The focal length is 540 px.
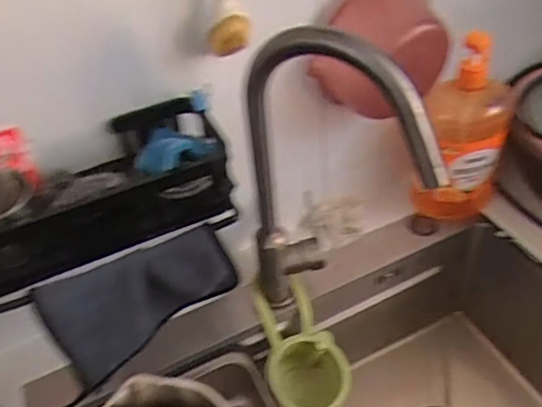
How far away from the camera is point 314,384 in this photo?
76.8 cm

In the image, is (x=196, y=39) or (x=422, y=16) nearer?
(x=196, y=39)

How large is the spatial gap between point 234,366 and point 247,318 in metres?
0.06

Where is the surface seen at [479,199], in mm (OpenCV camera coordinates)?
(303, -6, 781)

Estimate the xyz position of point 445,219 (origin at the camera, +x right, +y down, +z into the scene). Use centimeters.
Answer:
(26.0, 2.4, 79.8)

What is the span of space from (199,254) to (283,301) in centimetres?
24.3

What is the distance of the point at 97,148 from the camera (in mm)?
593

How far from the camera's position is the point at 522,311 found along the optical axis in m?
0.88

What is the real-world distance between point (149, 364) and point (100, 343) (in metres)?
0.18

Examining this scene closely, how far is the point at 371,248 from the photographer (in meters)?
0.77

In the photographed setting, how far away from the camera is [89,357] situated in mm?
494

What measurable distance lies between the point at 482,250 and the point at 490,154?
17.3cm

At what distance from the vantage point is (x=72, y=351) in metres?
0.48

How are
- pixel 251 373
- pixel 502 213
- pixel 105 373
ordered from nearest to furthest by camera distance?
1. pixel 105 373
2. pixel 251 373
3. pixel 502 213

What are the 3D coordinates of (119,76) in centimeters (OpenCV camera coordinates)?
(-16.1, -13.4, 57.0)

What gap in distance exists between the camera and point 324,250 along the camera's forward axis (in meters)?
0.76

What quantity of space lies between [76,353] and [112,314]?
45mm

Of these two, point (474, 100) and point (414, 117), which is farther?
point (474, 100)

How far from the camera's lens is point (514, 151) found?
74.2 centimetres

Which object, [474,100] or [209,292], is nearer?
[209,292]

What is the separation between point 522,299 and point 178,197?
24.91 inches

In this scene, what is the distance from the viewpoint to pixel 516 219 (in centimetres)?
80.4

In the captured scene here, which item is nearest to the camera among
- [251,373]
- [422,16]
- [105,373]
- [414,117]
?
[414,117]
